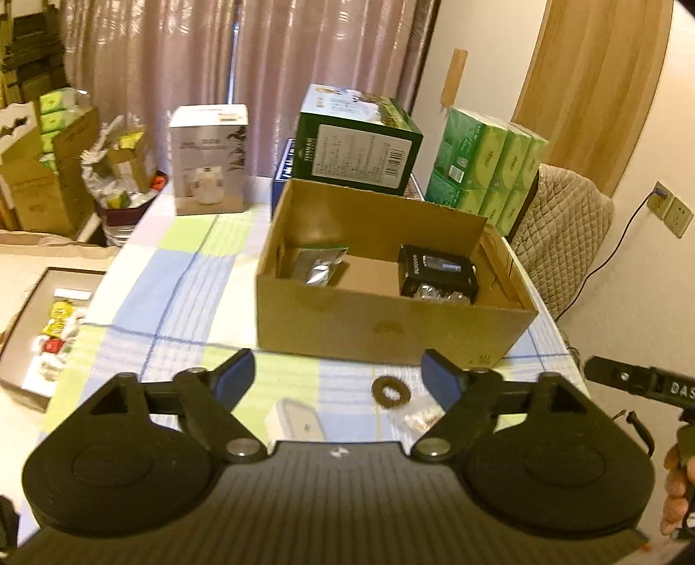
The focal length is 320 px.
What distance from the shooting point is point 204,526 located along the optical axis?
0.122ft

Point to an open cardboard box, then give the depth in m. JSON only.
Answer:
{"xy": [382, 322], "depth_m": 0.348}

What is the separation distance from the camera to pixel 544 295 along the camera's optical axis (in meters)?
0.923

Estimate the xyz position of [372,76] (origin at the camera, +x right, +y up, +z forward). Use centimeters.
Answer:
(14.7, 89.4, 125.8)

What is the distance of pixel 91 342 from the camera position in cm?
33.6

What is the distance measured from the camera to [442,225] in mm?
509

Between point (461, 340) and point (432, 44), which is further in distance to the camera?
point (432, 44)

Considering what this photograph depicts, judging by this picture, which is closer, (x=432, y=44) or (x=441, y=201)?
(x=441, y=201)

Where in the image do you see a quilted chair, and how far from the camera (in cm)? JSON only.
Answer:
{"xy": [564, 244], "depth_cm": 80.7}

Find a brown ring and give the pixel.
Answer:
(388, 391)

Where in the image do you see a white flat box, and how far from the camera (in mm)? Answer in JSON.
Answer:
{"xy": [296, 424], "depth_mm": 284}

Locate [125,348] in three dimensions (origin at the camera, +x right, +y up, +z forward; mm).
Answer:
(-278, -94, 348)

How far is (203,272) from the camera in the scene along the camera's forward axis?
47.2cm

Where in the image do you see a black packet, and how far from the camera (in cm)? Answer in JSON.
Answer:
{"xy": [436, 272], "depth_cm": 50.0}

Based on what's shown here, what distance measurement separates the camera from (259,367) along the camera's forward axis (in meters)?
0.379

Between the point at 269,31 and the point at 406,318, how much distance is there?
1.408 metres

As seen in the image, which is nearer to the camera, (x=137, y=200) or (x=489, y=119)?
(x=489, y=119)

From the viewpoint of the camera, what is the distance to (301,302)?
13.05 inches

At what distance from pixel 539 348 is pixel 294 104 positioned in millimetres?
1387

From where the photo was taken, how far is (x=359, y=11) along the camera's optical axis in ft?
3.417

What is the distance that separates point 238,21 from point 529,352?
5.026ft

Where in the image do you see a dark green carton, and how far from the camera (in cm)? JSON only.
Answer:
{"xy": [355, 139], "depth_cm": 48.8}
